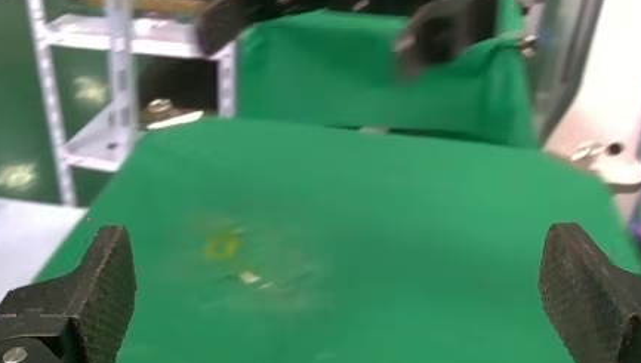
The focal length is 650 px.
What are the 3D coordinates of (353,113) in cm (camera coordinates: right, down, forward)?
(10.7, -23.0, 221.3)

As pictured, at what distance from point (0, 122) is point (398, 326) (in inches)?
93.38

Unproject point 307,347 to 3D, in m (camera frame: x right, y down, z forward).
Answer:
(-0.012, 0.141, 0.542)

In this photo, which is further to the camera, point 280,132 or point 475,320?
point 280,132

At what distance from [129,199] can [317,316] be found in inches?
10.42

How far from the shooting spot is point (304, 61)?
81.52 inches

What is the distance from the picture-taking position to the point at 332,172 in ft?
2.570

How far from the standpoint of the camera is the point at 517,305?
609 millimetres

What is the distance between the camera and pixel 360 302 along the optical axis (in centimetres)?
59.5

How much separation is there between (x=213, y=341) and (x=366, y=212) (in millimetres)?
251

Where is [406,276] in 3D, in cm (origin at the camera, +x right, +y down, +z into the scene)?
(8.3, 9.3, 63.4)

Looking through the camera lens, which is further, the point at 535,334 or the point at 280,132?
the point at 280,132

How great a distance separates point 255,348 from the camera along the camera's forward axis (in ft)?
1.759

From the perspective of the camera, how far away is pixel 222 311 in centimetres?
56.9

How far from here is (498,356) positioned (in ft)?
1.817

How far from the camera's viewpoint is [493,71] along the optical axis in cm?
217.2

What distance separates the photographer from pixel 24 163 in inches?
88.84

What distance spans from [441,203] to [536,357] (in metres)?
0.235

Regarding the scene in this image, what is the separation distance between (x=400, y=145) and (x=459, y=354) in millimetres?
360

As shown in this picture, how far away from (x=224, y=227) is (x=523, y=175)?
1.263 ft

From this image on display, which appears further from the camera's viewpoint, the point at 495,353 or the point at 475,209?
the point at 475,209
